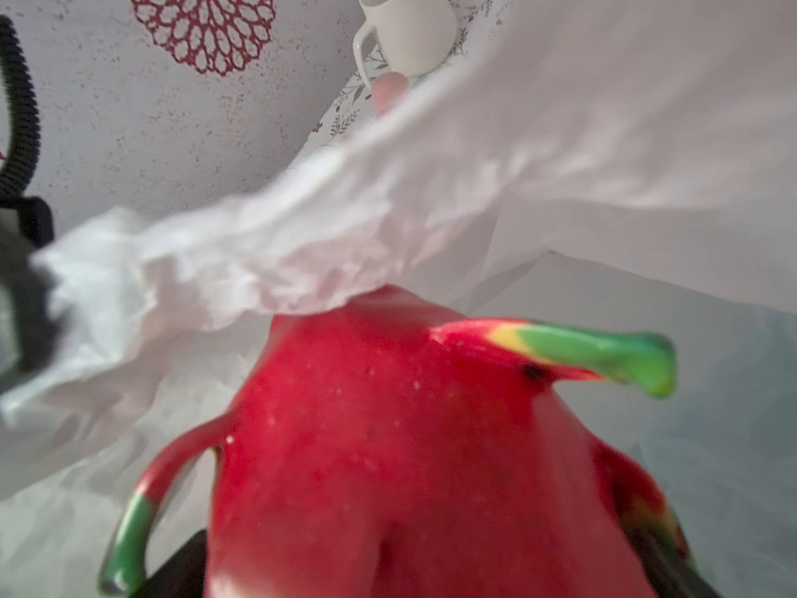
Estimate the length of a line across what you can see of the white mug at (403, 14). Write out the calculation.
Real span: about 10.0 cm
Edge pixels: (360, 27), (447, 1)
Span in the image = sqrt((447 - 360)^2 + (27 - 1)^2) = 91 px
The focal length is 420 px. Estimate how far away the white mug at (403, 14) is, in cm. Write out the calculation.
Depth = focal length * real span / span in the image = 420 * 10.0 / 91 = 46.2 cm
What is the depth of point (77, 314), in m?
0.07
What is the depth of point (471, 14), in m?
0.53
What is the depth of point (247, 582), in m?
0.06
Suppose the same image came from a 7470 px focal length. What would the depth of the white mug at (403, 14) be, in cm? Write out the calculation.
Depth = focal length * real span / span in the image = 7470 * 10.0 / 91 = 820.9 cm
